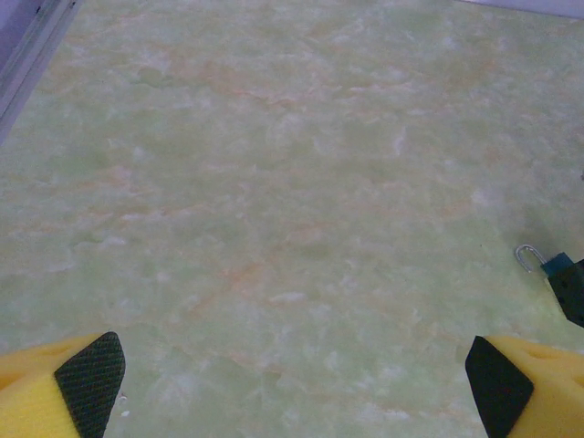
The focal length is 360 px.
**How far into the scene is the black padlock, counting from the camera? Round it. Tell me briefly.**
The depth is 31 cm.

